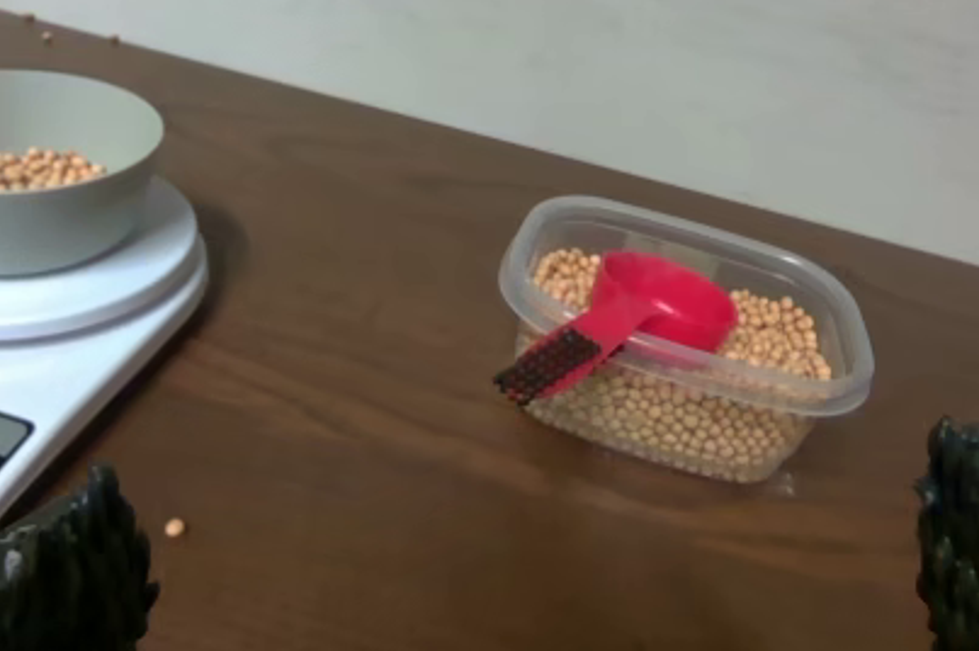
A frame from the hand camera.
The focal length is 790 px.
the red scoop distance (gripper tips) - 26 centimeters.
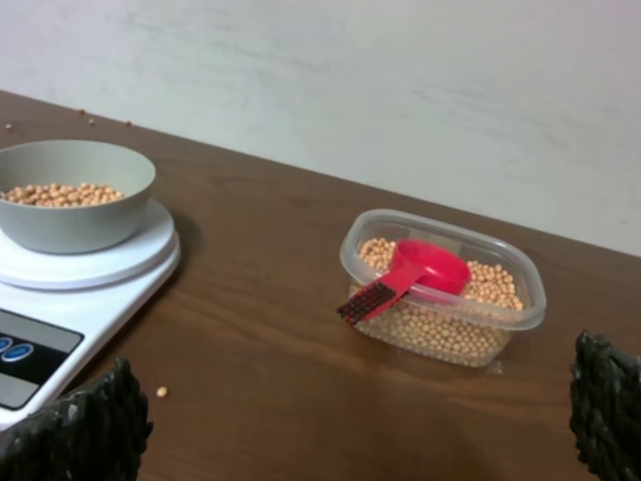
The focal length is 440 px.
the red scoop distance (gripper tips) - 27 centimeters.
